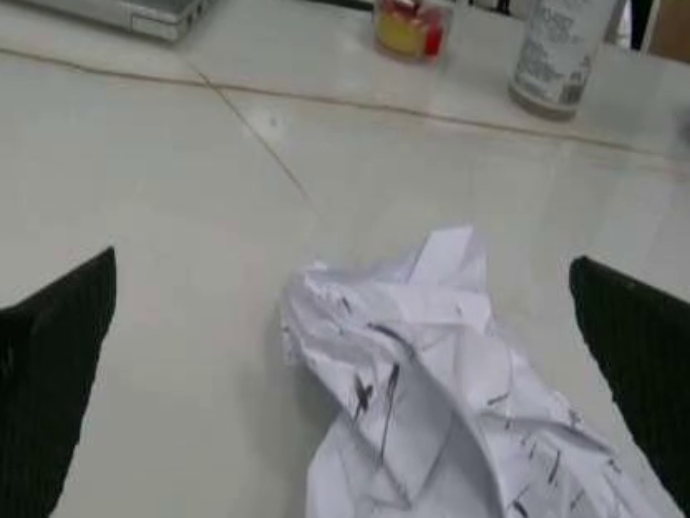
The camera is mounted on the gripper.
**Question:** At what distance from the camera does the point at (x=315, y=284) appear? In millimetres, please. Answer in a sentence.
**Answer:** Measured from the camera, the point at (x=315, y=284) is 186 mm away.

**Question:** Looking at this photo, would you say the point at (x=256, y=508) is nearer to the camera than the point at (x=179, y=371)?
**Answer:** yes

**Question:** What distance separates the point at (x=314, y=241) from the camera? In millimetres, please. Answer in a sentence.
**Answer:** The camera depth at the point at (x=314, y=241) is 278 mm.

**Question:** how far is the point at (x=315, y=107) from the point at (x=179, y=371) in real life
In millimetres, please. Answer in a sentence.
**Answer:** Measured point to point, the point at (x=179, y=371) and the point at (x=315, y=107) are 204 mm apart.

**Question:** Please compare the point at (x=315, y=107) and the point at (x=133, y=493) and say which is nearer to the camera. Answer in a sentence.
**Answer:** Comparing the point at (x=315, y=107) with the point at (x=133, y=493), the nearer to the camera is the point at (x=133, y=493).

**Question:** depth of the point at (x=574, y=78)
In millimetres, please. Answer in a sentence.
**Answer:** The z-distance from the camera to the point at (x=574, y=78) is 416 mm.

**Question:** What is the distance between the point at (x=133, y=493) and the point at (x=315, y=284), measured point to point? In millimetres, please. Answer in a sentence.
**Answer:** The point at (x=133, y=493) and the point at (x=315, y=284) are 81 mm apart.

